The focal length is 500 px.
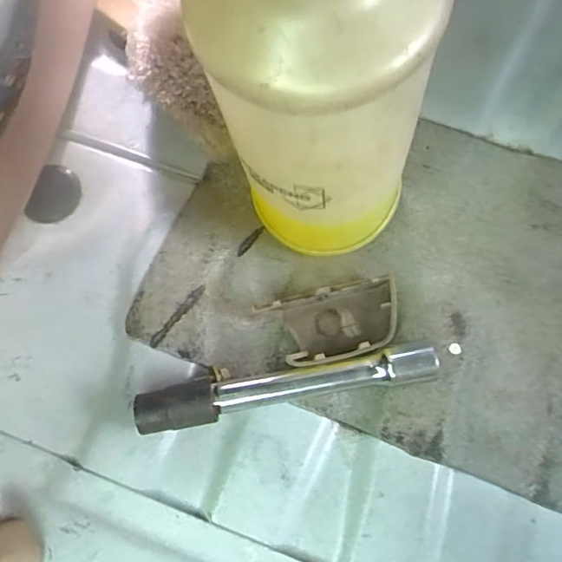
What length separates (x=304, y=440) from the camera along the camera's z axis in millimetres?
257

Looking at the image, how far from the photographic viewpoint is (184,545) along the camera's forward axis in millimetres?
243

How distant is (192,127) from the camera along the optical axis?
0.910 ft

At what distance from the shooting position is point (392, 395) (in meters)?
0.262

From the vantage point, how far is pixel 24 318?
283mm

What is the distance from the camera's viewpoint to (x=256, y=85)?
149mm

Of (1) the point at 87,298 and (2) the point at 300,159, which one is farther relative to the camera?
(1) the point at 87,298

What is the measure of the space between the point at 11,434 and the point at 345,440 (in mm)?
173

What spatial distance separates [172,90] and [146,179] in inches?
2.65

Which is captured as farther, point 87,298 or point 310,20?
point 87,298

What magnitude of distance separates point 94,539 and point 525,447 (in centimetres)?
22.0

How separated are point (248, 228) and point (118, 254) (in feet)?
0.257

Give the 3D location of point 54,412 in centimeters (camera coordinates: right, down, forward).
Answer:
(-11.9, 6.9, 26.5)

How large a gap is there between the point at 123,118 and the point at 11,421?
0.195 m

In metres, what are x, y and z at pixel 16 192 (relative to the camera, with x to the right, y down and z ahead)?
(-0.159, -0.053, 0.303)

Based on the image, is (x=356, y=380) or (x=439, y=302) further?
(x=439, y=302)

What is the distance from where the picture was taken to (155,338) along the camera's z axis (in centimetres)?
27.2

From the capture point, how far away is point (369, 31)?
14.1 centimetres

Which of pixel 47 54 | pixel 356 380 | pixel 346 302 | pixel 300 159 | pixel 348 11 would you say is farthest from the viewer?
pixel 47 54

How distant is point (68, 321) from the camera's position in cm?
28.2

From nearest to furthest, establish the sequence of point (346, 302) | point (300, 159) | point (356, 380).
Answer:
point (300, 159)
point (356, 380)
point (346, 302)

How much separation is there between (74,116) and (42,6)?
0.091 metres

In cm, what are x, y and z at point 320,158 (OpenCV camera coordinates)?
(1.4, -4.5, 18.5)
